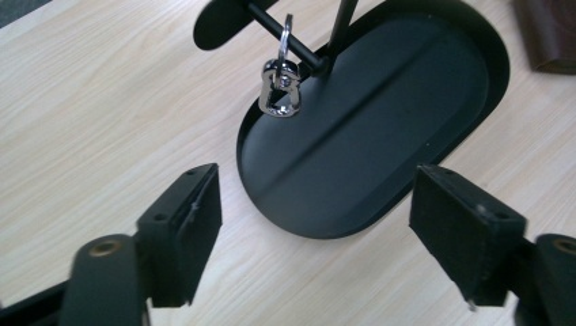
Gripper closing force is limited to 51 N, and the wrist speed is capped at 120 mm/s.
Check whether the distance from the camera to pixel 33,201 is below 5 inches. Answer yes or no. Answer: no
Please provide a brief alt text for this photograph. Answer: Gripper above a table with a stand and hanging metal clip
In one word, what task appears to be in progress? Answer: Grasping
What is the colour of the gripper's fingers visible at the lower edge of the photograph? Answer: The gripper's fingers are black.
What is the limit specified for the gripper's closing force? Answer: 51 N
